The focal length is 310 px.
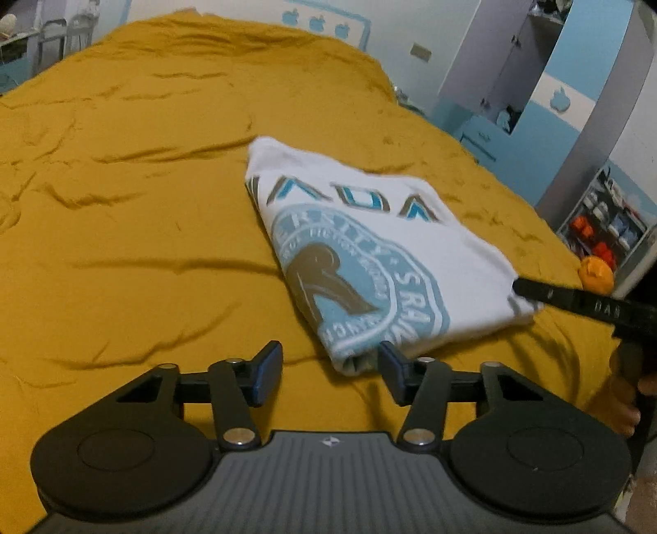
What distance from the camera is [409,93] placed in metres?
2.015

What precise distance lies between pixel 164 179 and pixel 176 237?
0.114 metres

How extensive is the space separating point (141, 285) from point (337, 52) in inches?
68.32

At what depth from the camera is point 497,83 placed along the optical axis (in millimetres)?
1613

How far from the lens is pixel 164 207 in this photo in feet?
0.887

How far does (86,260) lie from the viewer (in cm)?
18.7

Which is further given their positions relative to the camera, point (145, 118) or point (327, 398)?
point (145, 118)

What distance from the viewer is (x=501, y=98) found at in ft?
5.617

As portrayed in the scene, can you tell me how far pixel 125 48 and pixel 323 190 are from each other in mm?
1359

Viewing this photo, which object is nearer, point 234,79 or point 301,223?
point 301,223

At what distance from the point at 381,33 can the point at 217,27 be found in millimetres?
1128

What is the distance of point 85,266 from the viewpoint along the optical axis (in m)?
0.185

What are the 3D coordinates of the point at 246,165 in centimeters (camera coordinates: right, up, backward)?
(-11.4, 14.5, -38.1)

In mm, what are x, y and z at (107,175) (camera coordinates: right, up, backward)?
(-266, 117, -279)

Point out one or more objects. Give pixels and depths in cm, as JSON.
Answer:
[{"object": "mustard bedspread", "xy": [123, 247], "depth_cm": 21.4}, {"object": "folded white T-shirt", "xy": [370, 255], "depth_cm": 22.5}]

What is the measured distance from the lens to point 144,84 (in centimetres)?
58.3

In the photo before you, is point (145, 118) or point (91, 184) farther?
point (145, 118)

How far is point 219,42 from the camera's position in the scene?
1086 millimetres
